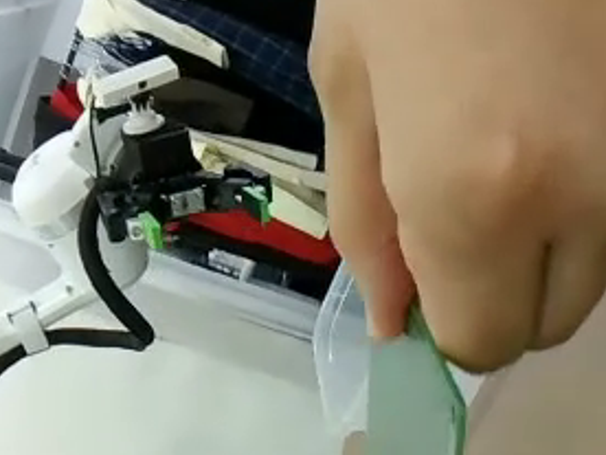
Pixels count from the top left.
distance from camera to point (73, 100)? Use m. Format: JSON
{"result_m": 1.92}
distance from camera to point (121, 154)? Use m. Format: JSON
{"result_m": 0.72}
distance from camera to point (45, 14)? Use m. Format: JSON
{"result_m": 5.70}
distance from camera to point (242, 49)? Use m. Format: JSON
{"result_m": 1.67}
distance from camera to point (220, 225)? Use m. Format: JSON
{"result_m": 2.06}
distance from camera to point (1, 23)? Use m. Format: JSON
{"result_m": 4.73}
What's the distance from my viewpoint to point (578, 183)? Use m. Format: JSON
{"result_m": 0.15}
